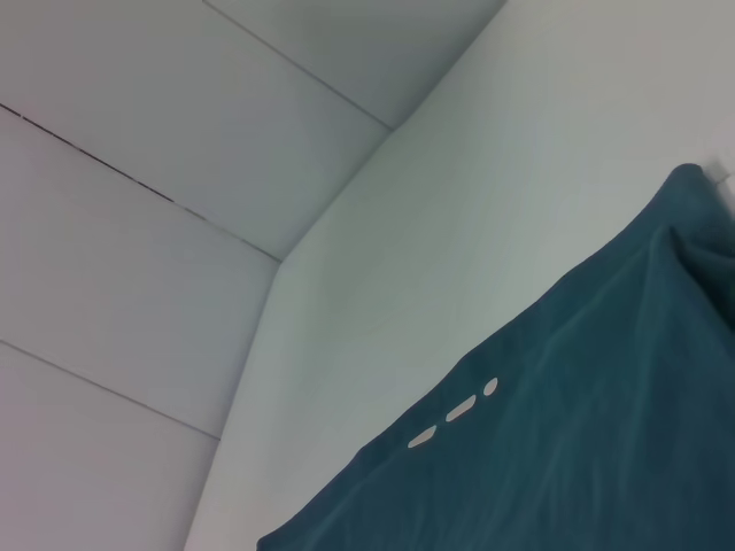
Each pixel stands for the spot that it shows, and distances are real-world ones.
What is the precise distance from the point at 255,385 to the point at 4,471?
34.6 centimetres

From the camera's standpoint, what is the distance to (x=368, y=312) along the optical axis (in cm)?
78.6

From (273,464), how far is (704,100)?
587mm

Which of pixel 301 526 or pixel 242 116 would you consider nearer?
pixel 301 526

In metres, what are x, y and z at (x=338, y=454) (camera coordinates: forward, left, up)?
(0.662, 0.035, -0.168)

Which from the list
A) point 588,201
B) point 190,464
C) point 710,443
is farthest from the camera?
point 190,464

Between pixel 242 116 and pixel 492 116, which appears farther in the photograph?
pixel 242 116

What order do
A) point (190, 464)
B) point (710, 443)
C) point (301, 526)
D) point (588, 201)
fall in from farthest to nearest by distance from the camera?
point (190, 464) → point (301, 526) → point (588, 201) → point (710, 443)

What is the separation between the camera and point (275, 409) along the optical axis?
35.93 inches

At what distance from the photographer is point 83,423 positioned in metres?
0.998

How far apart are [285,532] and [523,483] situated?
1.082 ft

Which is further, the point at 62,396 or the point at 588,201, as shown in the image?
the point at 62,396

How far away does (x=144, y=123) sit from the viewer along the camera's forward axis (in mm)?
1129

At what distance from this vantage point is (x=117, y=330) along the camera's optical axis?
109.2 cm

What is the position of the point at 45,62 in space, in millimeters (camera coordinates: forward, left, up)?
(1071, 502, 328)

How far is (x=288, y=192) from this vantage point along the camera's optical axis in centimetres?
119.8

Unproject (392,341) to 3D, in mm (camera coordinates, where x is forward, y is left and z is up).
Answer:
(681, -17, -63)

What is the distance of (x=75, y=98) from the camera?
1.108 meters

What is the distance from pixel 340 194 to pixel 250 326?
0.923ft

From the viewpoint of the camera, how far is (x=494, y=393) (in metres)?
0.480

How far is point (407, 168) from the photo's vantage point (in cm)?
93.4

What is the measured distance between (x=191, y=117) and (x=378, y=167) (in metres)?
0.310

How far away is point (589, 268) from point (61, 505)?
79.2cm
